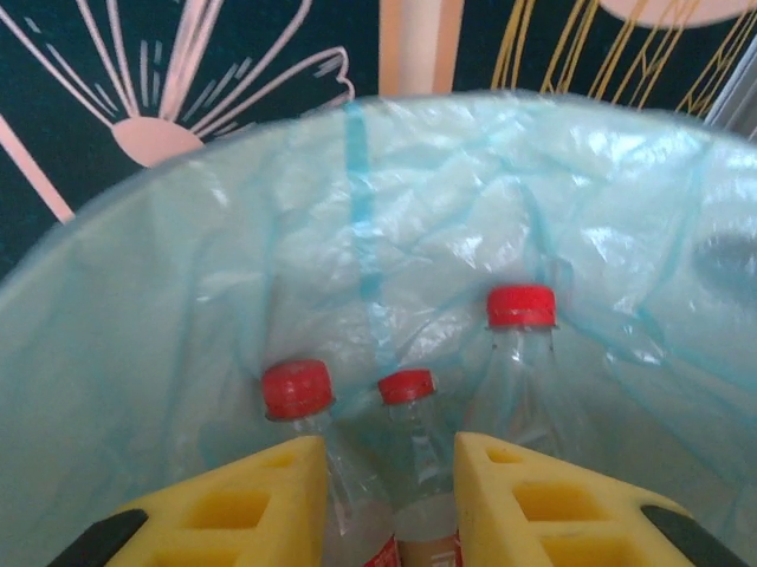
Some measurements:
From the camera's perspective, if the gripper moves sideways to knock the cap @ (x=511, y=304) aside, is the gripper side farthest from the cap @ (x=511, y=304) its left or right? left
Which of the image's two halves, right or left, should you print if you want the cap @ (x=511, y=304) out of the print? left
